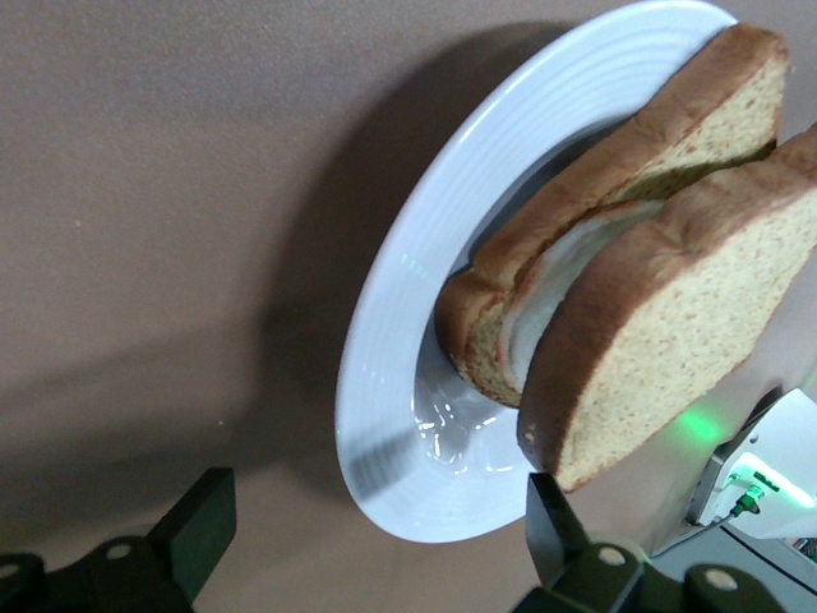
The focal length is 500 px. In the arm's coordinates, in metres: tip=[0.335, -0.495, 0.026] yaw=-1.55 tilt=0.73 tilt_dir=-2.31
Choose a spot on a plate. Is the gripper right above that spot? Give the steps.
Plate: pixel (435, 469)
Where the gripper would land: (377, 494)
Error right in the image ≈ 0.029 m
Error up in the image ≈ -0.013 m (measured parallel to the ground, though from here the point appears above the landing spot)
Image right, in the arm's axes = (cos(yaw), sin(yaw)) = (cos(-1.55), sin(-1.55)) = (0.021, -1.000)
Image up, in the arm's axes = (-sin(yaw), cos(yaw)) = (1.000, 0.021)
Move = error right × image right + error up × image up = 0.029 × (0.021, -1.000) + (-0.013) × (1.000, 0.021) = (-0.012, -0.029) m
Target = tip + move = (0.335, -0.495) + (-0.012, -0.029) = (0.323, -0.524) m
Distance to move = √((-0.012)² + (-0.029)²) = 0.031 m
Lined up (within 0.02 m)? 0.031 ≥ 0.02, so no
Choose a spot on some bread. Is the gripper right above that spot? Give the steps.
Bread: pixel (712, 118)
Where the gripper would land: (377, 494)
Error right in the image ≈ 0.112 m
Error up in the image ≈ 0.109 m
Image right, in the arm's axes = (cos(yaw), sin(yaw)) = (cos(-1.55), sin(-1.55)) = (0.021, -1.000)
Image up, in the arm's axes = (-sin(yaw), cos(yaw)) = (1.000, 0.021)
Move = error right × image right + error up × image up = 0.112 × (0.021, -1.000) + 0.109 × (1.000, 0.021) = (0.111, -0.110) m
Target = tip + move = (0.335, -0.495) + (0.111, -0.110) = (0.446, -0.605) m
Distance to move = √(0.111² + (-0.110)²) = 0.156 m
Lined up (within 0.02 m)? 0.156 ≥ 0.02, so no
